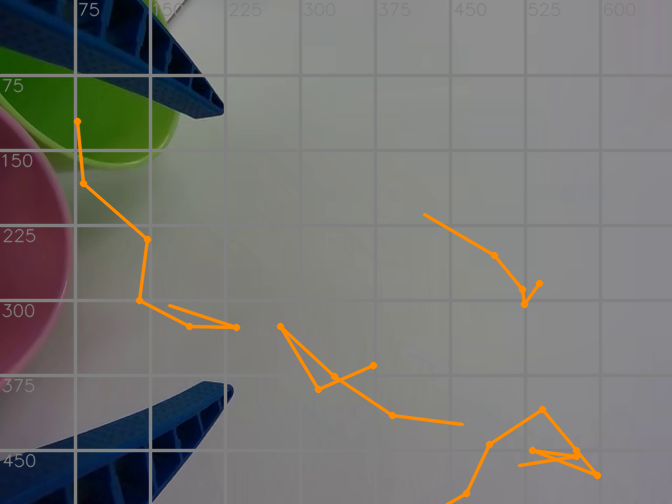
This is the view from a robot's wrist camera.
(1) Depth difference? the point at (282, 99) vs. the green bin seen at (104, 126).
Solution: 8.5 cm.
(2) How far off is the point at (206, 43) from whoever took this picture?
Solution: 58.9 cm.
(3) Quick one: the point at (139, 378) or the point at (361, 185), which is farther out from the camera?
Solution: The point at (361, 185).
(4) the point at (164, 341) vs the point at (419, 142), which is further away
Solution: The point at (419, 142).
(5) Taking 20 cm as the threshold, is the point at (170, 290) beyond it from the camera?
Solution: Yes.
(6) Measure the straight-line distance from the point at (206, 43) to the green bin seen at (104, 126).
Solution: 30.9 cm.
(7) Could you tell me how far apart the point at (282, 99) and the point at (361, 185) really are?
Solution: 17.2 cm.
